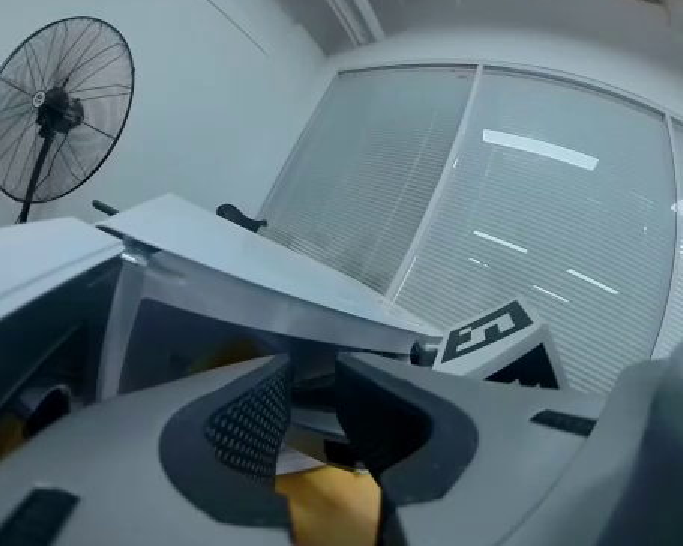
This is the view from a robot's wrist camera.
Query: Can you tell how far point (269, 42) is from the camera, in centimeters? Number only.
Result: 110.9
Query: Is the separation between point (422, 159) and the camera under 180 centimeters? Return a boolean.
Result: True
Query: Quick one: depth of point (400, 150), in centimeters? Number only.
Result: 109.4
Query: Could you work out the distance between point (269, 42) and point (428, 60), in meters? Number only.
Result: 1.148
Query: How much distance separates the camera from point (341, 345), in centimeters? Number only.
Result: 19.7
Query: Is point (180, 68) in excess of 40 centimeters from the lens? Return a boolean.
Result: True
